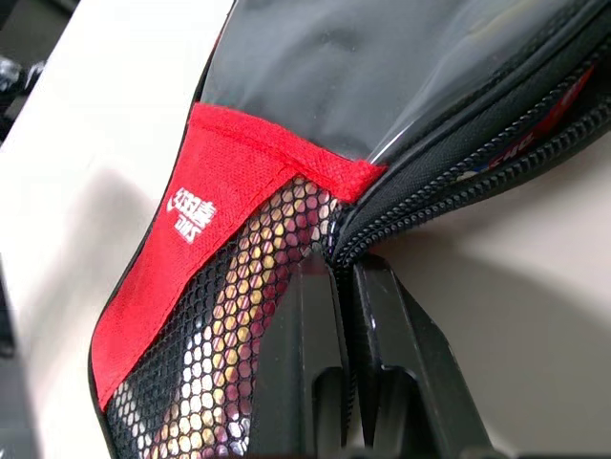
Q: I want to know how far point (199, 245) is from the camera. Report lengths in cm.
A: 12.4
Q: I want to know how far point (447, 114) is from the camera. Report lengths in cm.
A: 7.2
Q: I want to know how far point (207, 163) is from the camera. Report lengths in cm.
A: 13.3
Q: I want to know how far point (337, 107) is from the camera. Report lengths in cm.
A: 10.6
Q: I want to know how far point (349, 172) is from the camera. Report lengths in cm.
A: 8.8
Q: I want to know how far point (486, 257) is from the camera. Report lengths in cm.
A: 9.1
